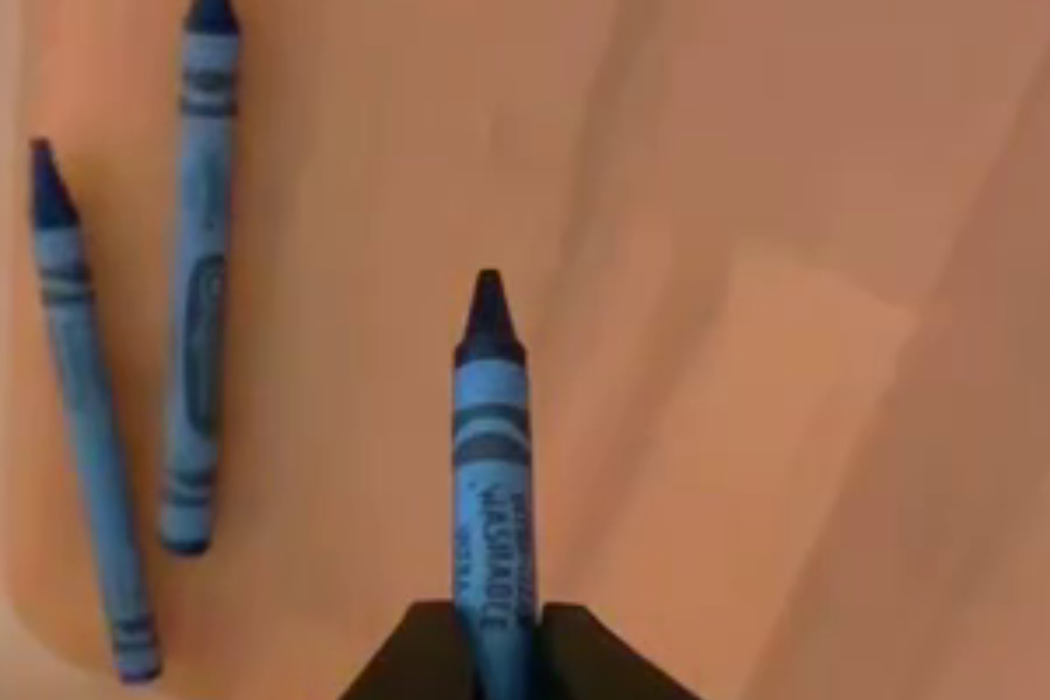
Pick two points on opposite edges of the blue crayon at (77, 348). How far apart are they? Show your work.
True size ~ 9.1 cm
Opposite edges: (37, 140), (143, 680)
Size in pixels = sqrt((143 - 37)**2 + (680 - 140)**2) = 550 px
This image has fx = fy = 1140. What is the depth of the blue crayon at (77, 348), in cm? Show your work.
Distance from the camera = focal length * true size / size in pixels = 1140 * 9.1 / 550 = 18.9 cm
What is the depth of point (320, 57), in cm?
16.0
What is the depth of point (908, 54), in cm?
13.6
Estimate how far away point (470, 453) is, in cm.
10.8
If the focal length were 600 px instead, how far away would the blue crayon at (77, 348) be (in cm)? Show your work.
Distance from the camera = focal length * true size / size in pixels = 600 * 9.1 / 550 = 9.9 cm
